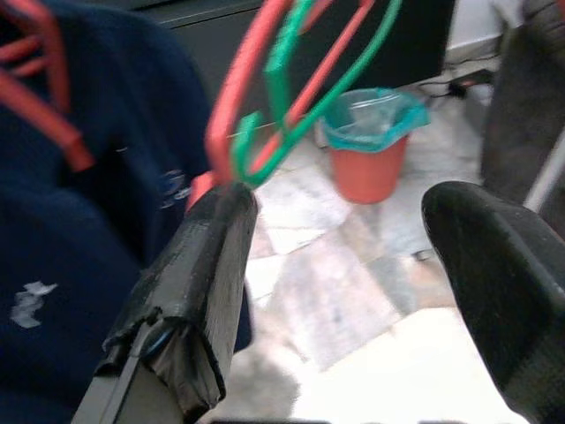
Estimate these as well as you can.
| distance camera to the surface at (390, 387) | 26.9 inches |
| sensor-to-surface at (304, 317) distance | 31.9 inches |
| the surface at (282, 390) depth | 28.0 inches |
